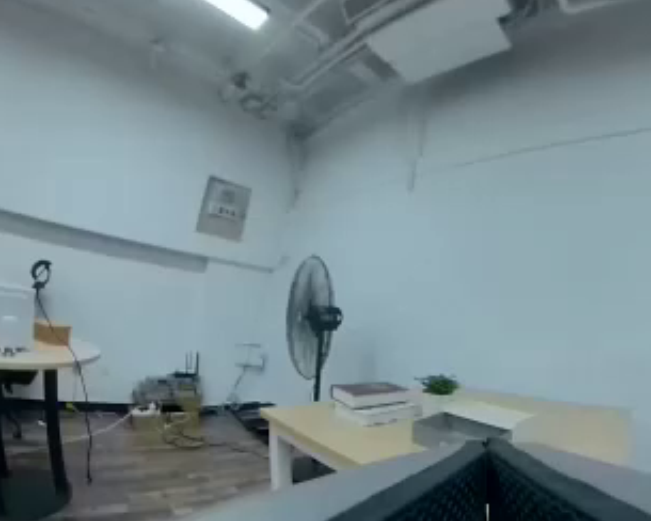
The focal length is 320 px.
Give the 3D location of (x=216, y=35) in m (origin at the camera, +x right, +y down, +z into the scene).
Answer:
(-1.042, -1.831, 2.618)

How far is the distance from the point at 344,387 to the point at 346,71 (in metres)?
2.657

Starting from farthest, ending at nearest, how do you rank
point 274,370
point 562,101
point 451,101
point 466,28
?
point 274,370 → point 451,101 → point 466,28 → point 562,101

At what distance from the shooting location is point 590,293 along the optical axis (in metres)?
1.125

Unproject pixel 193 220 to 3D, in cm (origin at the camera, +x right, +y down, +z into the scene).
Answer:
(-120.6, -35.3, 313.2)

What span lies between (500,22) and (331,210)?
1989 mm

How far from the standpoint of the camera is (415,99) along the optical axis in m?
2.360

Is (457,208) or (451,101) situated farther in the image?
(451,101)

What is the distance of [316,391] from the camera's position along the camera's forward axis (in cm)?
205.6

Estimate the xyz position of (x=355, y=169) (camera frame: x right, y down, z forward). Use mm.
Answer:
(230, -788, 2844)

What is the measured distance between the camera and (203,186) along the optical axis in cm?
317.9

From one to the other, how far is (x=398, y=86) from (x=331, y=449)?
2774 millimetres

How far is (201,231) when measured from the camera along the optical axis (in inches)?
125.04

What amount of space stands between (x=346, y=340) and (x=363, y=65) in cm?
227.3

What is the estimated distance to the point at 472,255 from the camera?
5.627ft

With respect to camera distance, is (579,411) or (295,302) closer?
(579,411)

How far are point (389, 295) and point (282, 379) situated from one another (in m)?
1.504

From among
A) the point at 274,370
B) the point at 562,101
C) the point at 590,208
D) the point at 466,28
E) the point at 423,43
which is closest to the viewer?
the point at 590,208

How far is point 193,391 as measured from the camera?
284.8 centimetres

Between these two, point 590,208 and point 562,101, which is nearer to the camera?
point 590,208

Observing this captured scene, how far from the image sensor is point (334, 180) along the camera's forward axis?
3072 millimetres

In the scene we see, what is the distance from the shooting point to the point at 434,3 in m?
1.546

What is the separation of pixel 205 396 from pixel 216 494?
5.035 ft
